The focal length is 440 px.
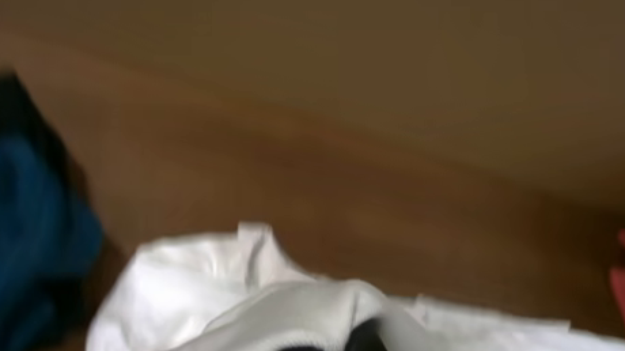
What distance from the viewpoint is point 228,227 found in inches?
20.95

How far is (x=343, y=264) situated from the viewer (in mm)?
563

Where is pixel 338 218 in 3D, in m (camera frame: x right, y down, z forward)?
(0.037, 0.058, 0.601)

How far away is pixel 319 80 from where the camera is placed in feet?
2.03

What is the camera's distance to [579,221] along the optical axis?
813mm

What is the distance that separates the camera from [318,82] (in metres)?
0.62

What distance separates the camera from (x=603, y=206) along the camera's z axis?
86.3cm

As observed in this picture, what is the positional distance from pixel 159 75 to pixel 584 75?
58.8 cm

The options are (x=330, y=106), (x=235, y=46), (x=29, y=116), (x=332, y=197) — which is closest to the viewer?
(x=29, y=116)

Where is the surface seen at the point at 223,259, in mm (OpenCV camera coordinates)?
(-98, 93, 497)

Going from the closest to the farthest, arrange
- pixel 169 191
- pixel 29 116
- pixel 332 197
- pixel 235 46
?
1. pixel 29 116
2. pixel 169 191
3. pixel 235 46
4. pixel 332 197

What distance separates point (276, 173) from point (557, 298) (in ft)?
1.60

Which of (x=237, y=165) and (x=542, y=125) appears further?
(x=542, y=125)

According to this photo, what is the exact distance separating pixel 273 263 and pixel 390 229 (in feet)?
0.63

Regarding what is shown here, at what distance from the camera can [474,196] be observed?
732 mm

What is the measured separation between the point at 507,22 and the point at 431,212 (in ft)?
0.96

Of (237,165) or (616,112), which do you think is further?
(616,112)

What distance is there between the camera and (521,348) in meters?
0.39

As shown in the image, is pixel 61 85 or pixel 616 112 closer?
pixel 61 85

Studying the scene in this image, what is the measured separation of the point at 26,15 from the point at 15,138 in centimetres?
25.0

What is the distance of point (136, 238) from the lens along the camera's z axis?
48.5 cm

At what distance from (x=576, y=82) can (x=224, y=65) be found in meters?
0.49

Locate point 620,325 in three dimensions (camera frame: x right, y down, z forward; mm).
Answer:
(512, 250, 700)
